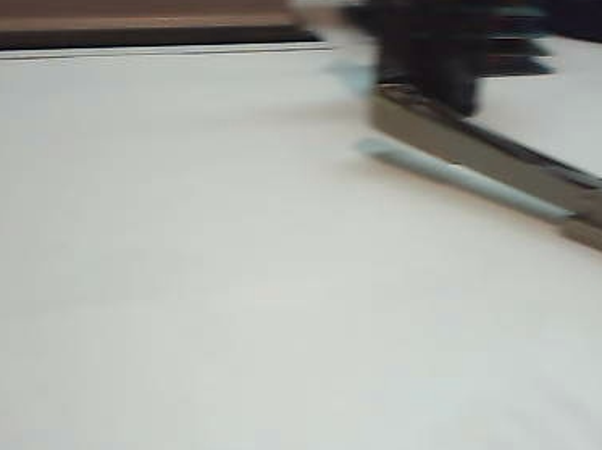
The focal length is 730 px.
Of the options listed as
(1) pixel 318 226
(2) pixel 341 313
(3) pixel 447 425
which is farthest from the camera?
(1) pixel 318 226

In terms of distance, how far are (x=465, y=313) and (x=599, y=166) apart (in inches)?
8.10

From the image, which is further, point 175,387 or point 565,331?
point 565,331

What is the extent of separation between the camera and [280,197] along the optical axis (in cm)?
42.5

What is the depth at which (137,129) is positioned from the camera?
19.24 inches

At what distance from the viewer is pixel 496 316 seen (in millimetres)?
344

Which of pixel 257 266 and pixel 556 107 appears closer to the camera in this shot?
pixel 257 266

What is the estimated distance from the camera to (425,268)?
0.373 metres

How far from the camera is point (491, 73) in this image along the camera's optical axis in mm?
631

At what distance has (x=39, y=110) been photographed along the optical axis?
0.503 m

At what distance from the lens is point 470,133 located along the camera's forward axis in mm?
436

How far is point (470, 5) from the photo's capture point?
511 mm

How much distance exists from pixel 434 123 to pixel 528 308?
140 millimetres

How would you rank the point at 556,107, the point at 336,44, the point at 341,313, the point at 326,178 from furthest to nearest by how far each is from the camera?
the point at 336,44 → the point at 556,107 → the point at 326,178 → the point at 341,313

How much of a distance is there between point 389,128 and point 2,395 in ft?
0.913

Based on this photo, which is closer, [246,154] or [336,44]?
[246,154]

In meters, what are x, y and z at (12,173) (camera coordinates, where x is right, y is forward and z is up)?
(-0.167, 0.427, 0.029)

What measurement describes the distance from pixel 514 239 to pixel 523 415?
5.39 inches

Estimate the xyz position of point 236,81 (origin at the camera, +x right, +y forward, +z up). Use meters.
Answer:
(-0.050, 0.576, 0.110)

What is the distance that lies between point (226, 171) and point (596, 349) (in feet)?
0.761

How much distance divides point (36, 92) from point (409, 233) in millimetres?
292

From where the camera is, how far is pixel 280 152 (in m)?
0.475

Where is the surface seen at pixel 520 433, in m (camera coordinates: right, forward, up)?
(0.085, 0.281, -0.081)
